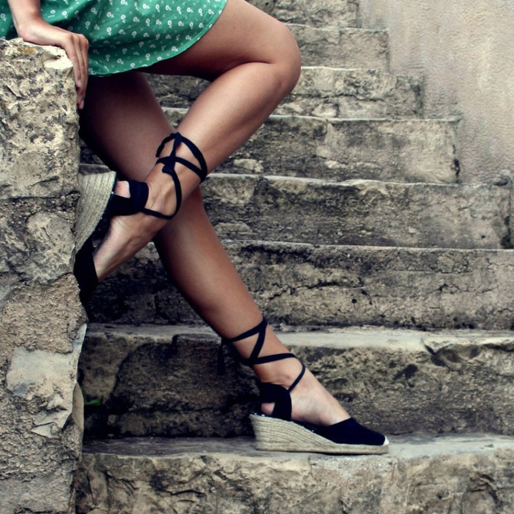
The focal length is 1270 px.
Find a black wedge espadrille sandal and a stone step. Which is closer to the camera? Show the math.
Black wedge espadrille sandal: at (136, 207), depth ≈ 218.2 cm
Stone step: at (367, 379), depth ≈ 255.4 cm
Depths: 218.2 < 255.4
Closer to the camera: black wedge espadrille sandal
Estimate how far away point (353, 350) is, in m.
2.546
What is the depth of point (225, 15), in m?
2.270
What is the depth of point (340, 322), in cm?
277.3
